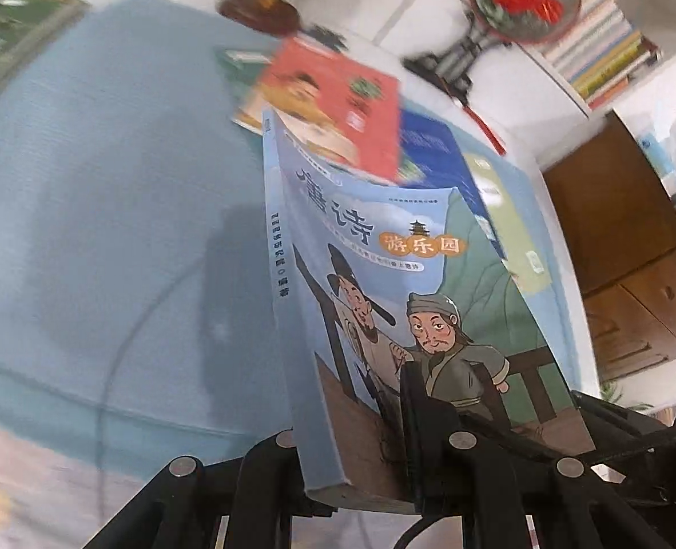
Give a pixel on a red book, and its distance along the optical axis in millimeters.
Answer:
[334,100], 363 millimeters

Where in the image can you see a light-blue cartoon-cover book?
[380, 301]

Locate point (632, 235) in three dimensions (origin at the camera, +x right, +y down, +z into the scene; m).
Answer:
(0.549, -0.078, 0.488)

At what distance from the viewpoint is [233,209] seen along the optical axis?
0.848 feet

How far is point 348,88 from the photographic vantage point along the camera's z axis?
0.39 metres

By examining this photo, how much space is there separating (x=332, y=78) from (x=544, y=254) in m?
0.40

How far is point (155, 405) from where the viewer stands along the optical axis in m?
0.18

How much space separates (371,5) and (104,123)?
49.6 cm

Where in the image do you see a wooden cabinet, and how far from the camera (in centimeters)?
(626, 243), 49.8 centimeters

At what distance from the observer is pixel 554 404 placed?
130 millimetres

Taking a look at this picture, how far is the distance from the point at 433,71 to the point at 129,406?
682 mm

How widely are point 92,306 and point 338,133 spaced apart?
0.27 meters

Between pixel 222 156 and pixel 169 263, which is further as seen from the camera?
pixel 222 156

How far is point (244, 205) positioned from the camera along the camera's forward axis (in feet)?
0.87

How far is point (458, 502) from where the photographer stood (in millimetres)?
63

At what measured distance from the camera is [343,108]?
1.189ft

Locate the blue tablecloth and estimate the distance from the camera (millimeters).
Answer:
(94, 215), 201 millimeters

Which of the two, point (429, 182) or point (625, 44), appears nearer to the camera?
point (429, 182)

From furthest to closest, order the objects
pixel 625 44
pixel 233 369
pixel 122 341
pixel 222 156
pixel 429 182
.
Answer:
pixel 625 44
pixel 429 182
pixel 222 156
pixel 233 369
pixel 122 341

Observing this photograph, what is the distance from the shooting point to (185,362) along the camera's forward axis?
0.20 metres

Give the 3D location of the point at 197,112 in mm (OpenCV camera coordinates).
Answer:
(-131, -146, 278)
